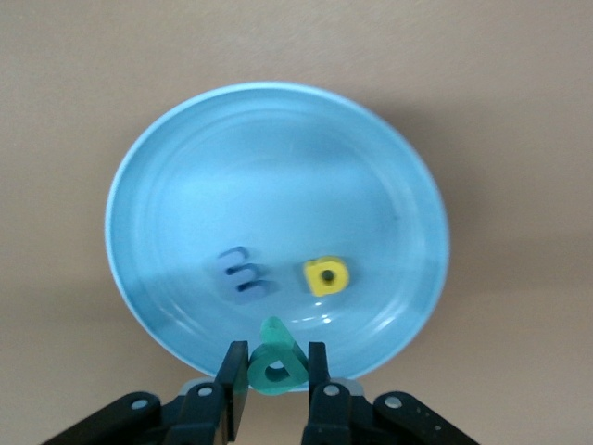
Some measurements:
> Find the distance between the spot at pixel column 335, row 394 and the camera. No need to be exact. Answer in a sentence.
It's roughly 11 cm from the lens.
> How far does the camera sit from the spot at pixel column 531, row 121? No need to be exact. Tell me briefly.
20 cm, roughly.
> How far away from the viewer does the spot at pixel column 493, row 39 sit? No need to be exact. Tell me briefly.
Looks like 18 cm.
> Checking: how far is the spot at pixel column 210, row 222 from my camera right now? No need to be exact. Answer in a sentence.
It's about 22 cm away.
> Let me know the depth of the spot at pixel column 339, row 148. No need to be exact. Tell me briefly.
Around 20 cm.
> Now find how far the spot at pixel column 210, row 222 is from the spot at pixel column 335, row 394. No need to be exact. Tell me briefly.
approx 14 cm
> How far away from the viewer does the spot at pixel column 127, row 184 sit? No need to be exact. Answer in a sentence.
It's 20 cm away.
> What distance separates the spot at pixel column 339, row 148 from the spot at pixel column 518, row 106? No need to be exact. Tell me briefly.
Roughly 10 cm.
